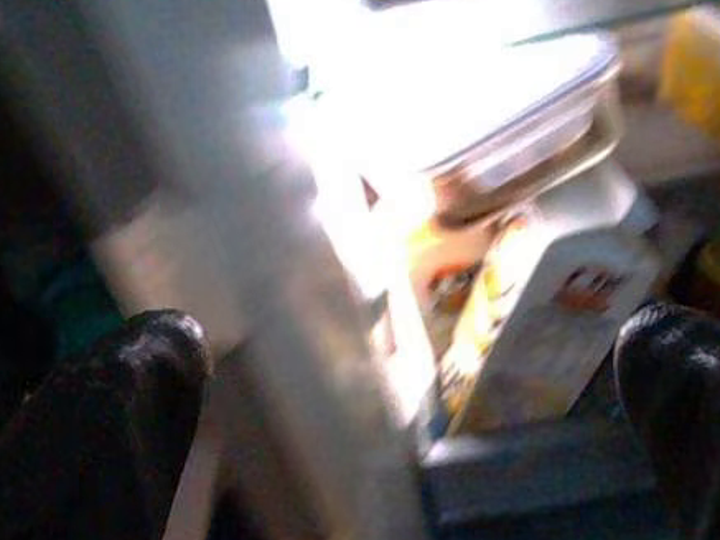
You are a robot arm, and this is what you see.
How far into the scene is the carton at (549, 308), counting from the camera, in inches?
~14.3 in

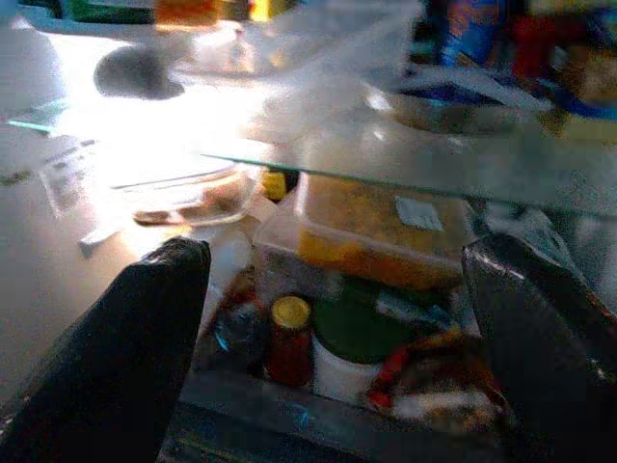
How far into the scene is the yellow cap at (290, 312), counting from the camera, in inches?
~14.3 in

